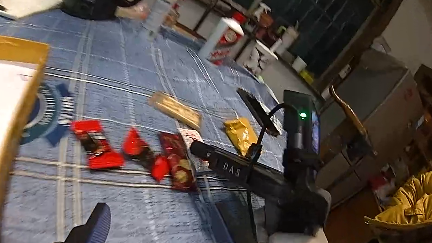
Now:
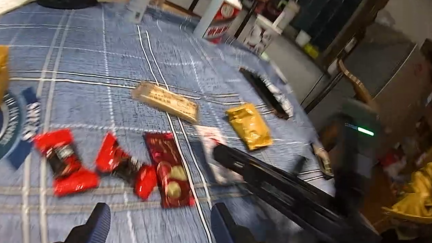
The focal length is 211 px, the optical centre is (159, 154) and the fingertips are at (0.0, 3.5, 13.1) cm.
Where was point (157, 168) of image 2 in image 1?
[168, 159]
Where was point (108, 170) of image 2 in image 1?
[132, 155]
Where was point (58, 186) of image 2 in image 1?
[91, 162]
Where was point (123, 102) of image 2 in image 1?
[141, 107]
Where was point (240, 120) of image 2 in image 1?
[235, 131]
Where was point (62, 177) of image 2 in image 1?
[94, 156]
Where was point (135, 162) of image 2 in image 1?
[152, 151]
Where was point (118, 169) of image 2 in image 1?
[139, 155]
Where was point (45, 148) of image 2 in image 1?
[79, 132]
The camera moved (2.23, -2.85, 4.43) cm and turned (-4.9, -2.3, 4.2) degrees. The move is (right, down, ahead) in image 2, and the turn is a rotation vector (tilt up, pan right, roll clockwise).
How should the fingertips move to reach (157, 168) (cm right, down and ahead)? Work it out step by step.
In image 1: (168, 159)
Lens distortion: small
With the camera's turn undone = (168, 159) rotated by (4.9, 2.3, -4.2) degrees = (176, 140)
Parallax in y = 140 - 168 = -28 px
Pixels from centre = 140 - 154 = -14 px
Depth = (focal length × move down - pixels from centre × move ahead) / parallax = (211 × (-2.85) - (-14) × 4.43) / (-28) = (-601.35 - (-62.02)) / (-28) = -539.33 / (-28) = 19.3 cm
Right of the camera = (x - centre x) × depth / focal length = (157 - 159) × 19.3 / 211 = -0.2 cm
Down from the camera = (y - centre y) × depth / focal length = (168 - 154) × 19.3 / 211 = 1.3 cm
Offset = (right, down, depth) - fingertips = (-0.2, 1.3, 19.3) - (0.0, 3.5, 13.1) = (-0.2, -2.2, 6.2) cm
Between the fingers? no
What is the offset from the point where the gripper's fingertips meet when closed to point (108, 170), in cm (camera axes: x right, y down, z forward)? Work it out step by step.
In image 1: (132, 155)
Lens distortion: small
With the camera's turn undone = (132, 155) rotated by (4.9, 2.3, -4.2) degrees = (140, 139)
Parallax in x = 140 - 108 = 32 px
Pixels from centre = 140 - 159 = -19 px
Depth = (focal length × move right - pixels from centre × move ahead) / parallax = (211 × 2.23 - (-19) × 4.43) / 32 = (470.53 - (-84.17)) / 32 = 554.7 / 32 = 17.3 cm
Right of the camera = (x - centre x) × depth / focal length = (108 - 159) × 17.3 / 211 = -4.2 cm
Down from the camera = (y - centre y) × depth / focal length = (170 - 154) × 17.3 / 211 = 1.3 cm
Offset = (right, down, depth) - fingertips = (-4.2, 1.3, 17.3) - (0.0, 3.5, 13.1) = (-4.2, -2.2, 4.2) cm
Between the fingers? no
